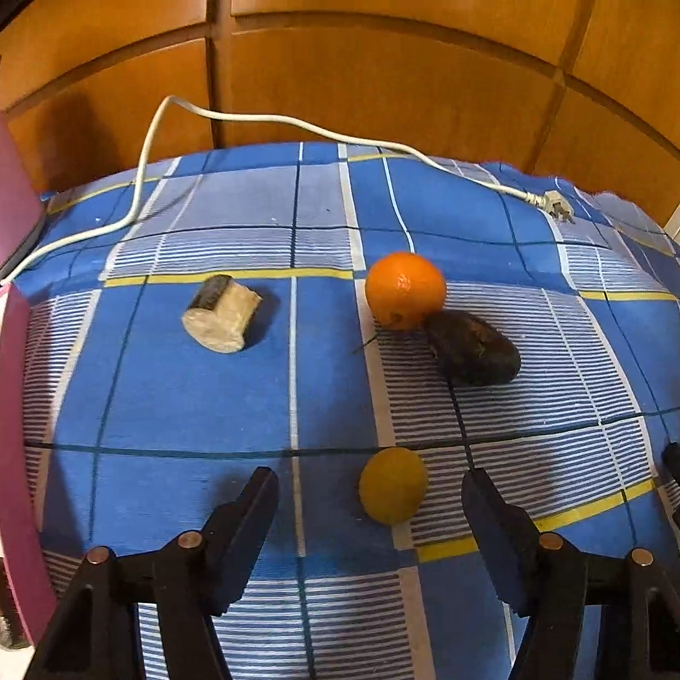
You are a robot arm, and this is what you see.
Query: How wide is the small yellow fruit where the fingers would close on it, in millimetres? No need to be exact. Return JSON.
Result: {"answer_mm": 25}
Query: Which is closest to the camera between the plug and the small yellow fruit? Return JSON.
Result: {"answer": "small yellow fruit"}
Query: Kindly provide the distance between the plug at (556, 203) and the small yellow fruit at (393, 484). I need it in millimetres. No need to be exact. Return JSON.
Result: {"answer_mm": 319}
